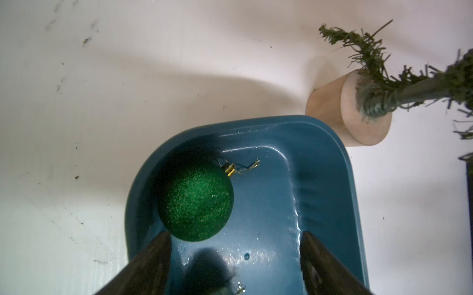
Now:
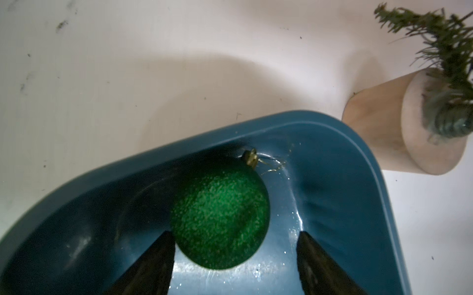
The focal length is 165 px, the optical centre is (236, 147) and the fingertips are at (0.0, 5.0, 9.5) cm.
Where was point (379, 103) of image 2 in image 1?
[328, 95]
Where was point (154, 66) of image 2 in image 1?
[158, 71]
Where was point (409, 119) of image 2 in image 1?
[347, 105]
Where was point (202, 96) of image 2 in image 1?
[196, 94]
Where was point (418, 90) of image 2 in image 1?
[352, 85]
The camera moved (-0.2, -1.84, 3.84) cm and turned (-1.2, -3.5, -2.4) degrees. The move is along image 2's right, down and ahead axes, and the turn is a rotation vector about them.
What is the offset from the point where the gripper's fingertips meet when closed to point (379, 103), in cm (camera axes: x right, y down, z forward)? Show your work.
Same point in image 1: (328, 95)
Lens distortion: small
With the camera's turn undone = (328, 95) rotated by (1.2, 3.5, 2.4) degrees = (345, 93)
Disparity in x = 345 - 379 = -34 px
Pixels from centre = 345 - 236 = 109 px
Depth = (focal length · move right - pixels from centre · move ahead) / disparity = (165 · (-0.2) - 109 · 3.84) / (-34) = (-33 - 418.56) / (-34) = -451.56 / (-34) = 13.3 cm
Right of the camera ≈ 11.6 cm
Down from the camera ≈ -3.4 cm
From the fingertips = (right, down, depth) - fingertips = (11.6, -3.4, 13.3) - (0.0, 5.0, 9.5) = (11.6, -8.4, 3.8) cm
Between the fingers? no
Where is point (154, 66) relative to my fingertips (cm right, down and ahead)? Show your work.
Same point in image 1: (158, 71)
Lens distortion: small
With the camera's turn undone = (158, 71) rotated by (1.2, 3.5, 2.4) degrees = (173, 66)
Disparity in x = 173 - 154 = 19 px
Pixels from centre = 173 - 236 = -63 px
Depth = (focal length · move right - pixels from centre · move ahead) / disparity = (165 · (-0.2) - (-63) · 3.84) / 19 = (-33 - (-241.92)) / 19 = 208.92 / 19 = 11.0 cm
Right of the camera ≈ -5.5 cm
Down from the camera ≈ -5.1 cm
From the fingertips = (right, down, depth) - fingertips = (-5.5, -5.1, 11.0) - (0.0, 5.0, 9.5) = (-5.5, -10.1, 1.5) cm
Between the fingers? no
